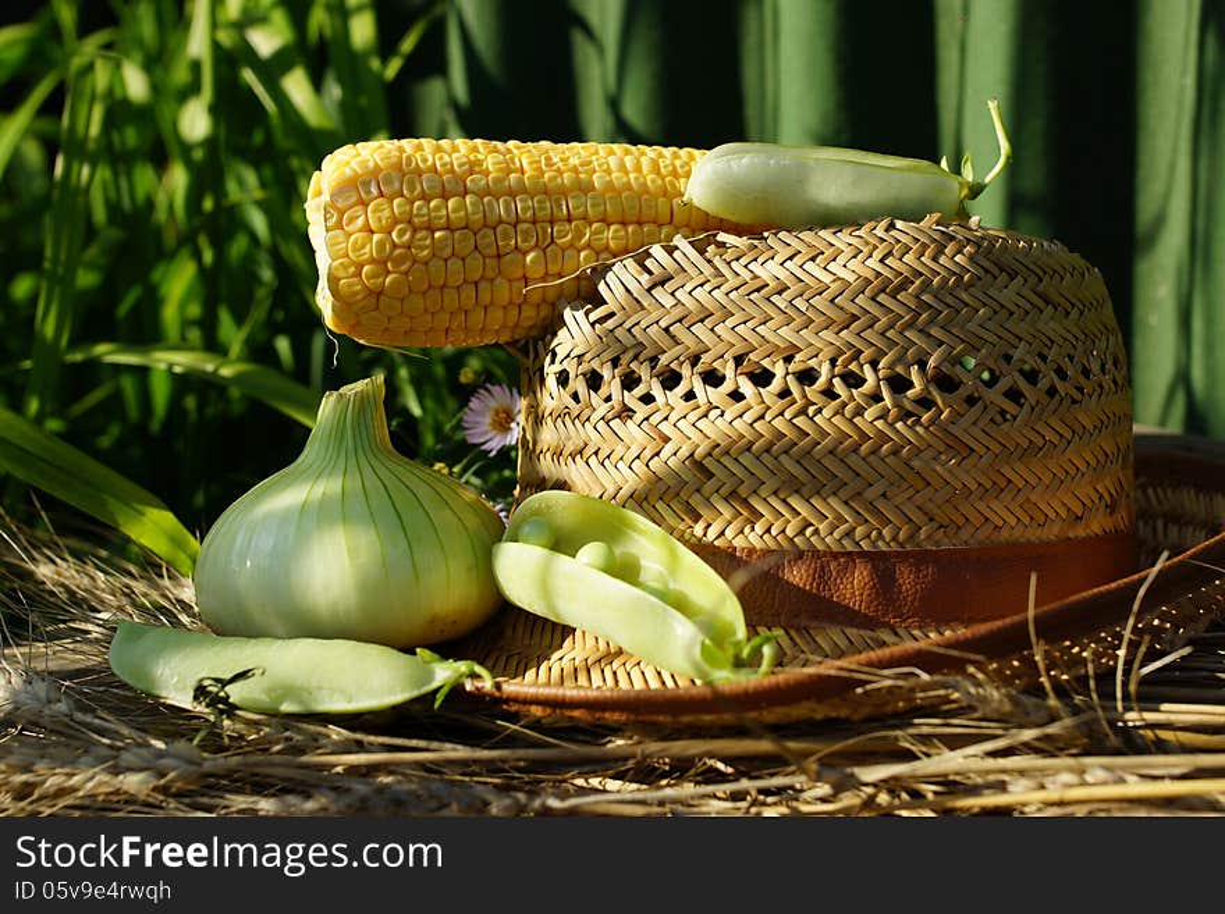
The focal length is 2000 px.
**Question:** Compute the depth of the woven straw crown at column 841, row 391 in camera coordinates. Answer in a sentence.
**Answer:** Relative to the camera, the woven straw crown at column 841, row 391 sits at a depth of 0.521 metres.

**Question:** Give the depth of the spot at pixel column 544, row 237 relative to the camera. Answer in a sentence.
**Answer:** Looking through the camera, the spot at pixel column 544, row 237 is about 0.559 metres away.

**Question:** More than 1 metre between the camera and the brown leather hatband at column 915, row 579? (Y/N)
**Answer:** N.

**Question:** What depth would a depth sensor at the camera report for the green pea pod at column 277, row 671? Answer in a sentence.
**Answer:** The camera sees the green pea pod at column 277, row 671 at a depth of 0.518 metres.

